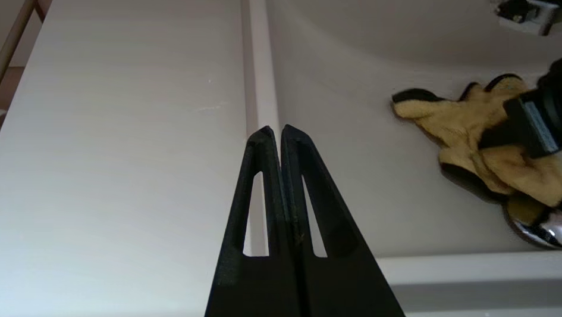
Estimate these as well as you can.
The camera is separated from the spot at x=127, y=316 by 226 mm.
As the crow flies, the off-white sink basin at x=368, y=55 to the mustard-yellow towel at x=462, y=121 is 136 mm.
The counter at x=118, y=116 and the chrome drain plug at x=546, y=232 sit about 402 mm from each other.
Looking at the counter at x=118, y=116 and the off-white sink basin at x=368, y=55, the camera sits closer to the counter.
The camera is separated from the mustard-yellow towel at x=462, y=121 by 419 mm.
